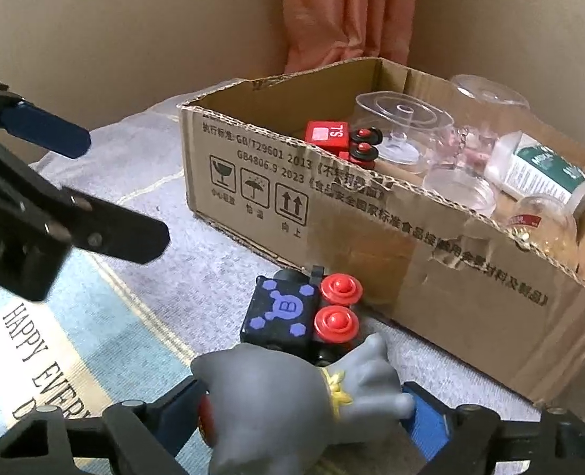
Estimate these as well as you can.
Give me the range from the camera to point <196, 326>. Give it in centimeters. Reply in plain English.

Depth: 19cm.

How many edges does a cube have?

Twelve edges.

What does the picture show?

Dark gripper parts are near a black object with two red round parts, beside an open cardboard box holding clear containers and other items.

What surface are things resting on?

They are on a surface that looks covered in light-coloured fabric.

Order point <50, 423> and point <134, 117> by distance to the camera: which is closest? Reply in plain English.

It looks like point <50, 423> is nearer.

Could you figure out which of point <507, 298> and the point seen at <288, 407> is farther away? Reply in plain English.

Point <507, 298> is the more distant one.

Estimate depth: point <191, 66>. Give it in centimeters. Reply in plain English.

About 65cm from the camera.

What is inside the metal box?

The box is cardboard; it holds clear containers and other items.

